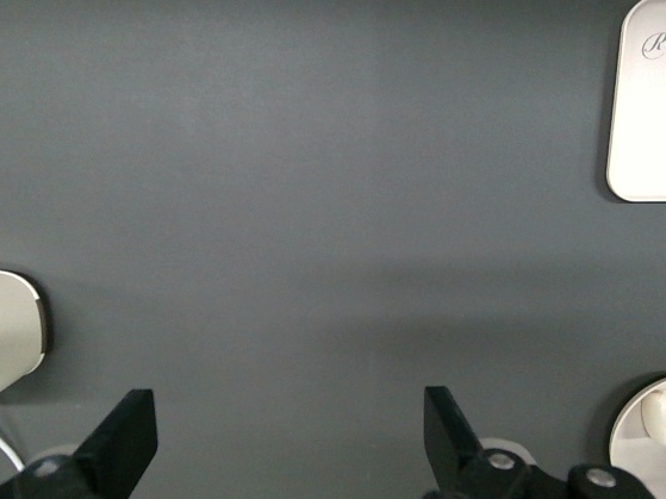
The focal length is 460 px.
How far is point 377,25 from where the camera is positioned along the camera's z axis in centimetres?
50.4

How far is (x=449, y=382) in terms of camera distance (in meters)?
0.59

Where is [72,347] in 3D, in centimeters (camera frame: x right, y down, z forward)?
(-33.0, 12.4, 57.2)

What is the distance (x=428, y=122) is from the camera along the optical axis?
1.723 feet

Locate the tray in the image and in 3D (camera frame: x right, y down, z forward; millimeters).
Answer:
(655, 108), at (364, -159, 524)

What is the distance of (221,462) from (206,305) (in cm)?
21.8

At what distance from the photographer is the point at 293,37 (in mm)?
505

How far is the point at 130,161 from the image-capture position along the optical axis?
52.8 centimetres

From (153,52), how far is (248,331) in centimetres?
34.2

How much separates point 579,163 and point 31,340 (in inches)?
26.41

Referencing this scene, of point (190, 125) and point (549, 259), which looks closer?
point (190, 125)

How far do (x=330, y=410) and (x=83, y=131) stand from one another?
17.77 inches

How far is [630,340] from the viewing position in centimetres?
58.2

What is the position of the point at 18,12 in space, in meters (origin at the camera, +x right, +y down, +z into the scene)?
(-0.348, -0.262, 0.494)

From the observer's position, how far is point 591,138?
0.53 metres

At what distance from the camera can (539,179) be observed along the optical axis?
0.54 meters
